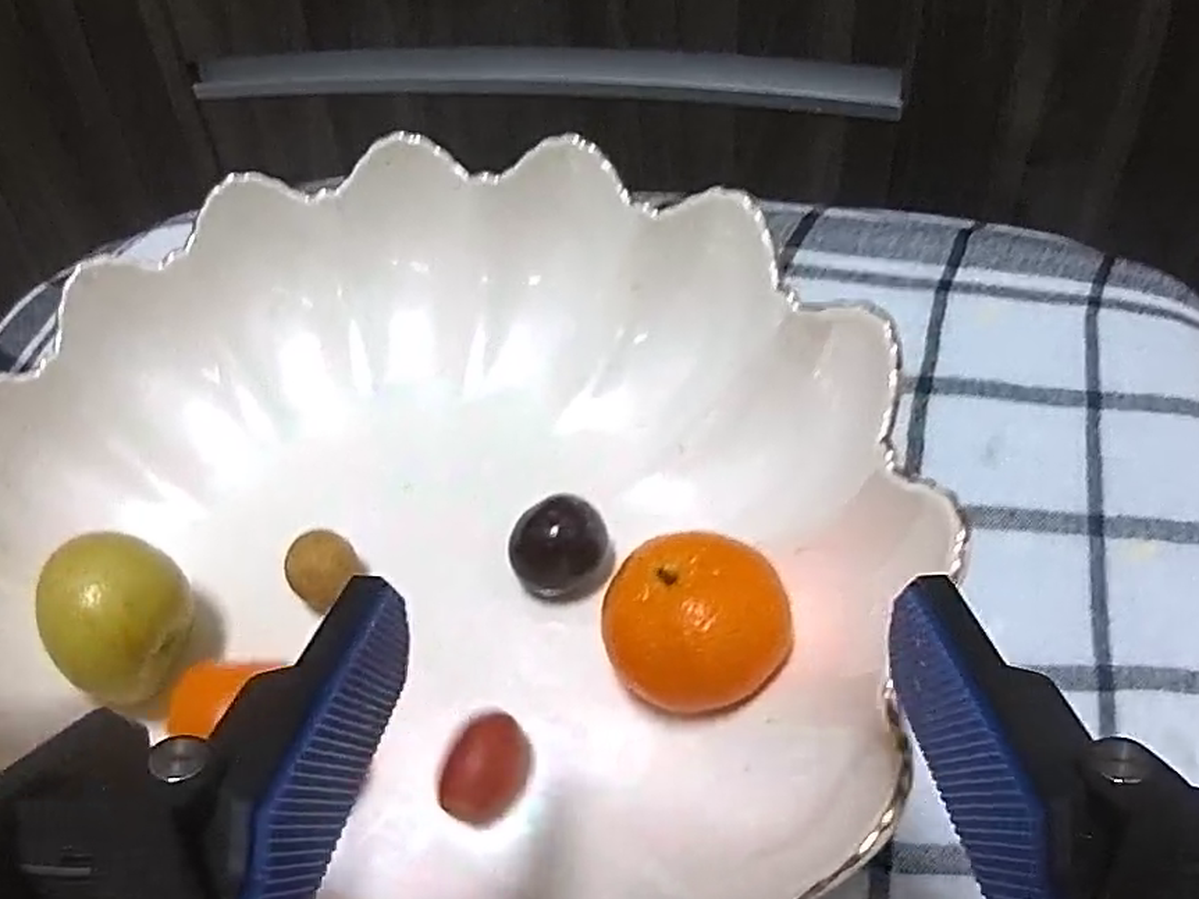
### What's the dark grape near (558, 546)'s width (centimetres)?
That'd be about 2.8 cm.

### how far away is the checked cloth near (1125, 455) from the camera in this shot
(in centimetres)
Around 25.9 cm.

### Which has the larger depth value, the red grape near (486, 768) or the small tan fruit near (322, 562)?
It would be the small tan fruit.

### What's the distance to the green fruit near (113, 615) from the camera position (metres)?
Estimated at 0.183 m.

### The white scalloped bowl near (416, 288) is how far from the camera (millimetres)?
Looks like 291 mm.

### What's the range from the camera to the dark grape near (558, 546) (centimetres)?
Somewhere near 22.3 cm.

